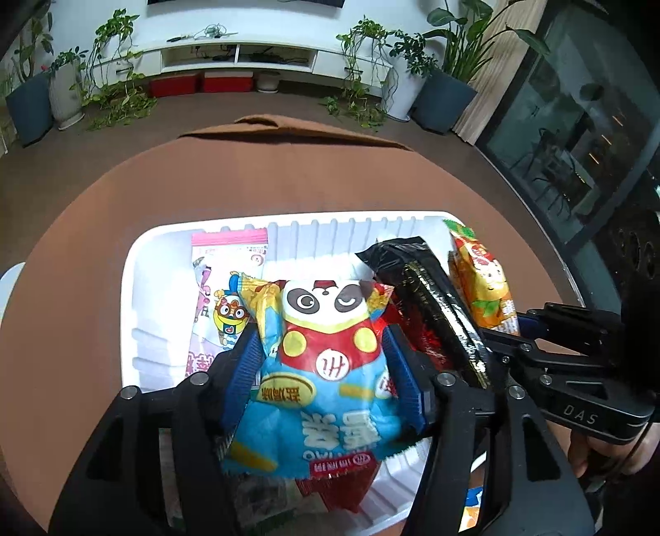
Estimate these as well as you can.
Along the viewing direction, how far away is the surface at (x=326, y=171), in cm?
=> Around 30.0 cm
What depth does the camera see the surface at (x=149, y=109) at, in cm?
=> Around 111.3 cm
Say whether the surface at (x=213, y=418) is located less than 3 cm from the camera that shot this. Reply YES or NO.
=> NO
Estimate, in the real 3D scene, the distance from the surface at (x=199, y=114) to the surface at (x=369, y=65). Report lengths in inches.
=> Around 45.6 in
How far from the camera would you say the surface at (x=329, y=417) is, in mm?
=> Around 86 mm
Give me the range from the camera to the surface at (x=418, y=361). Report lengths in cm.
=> Around 8.5 cm
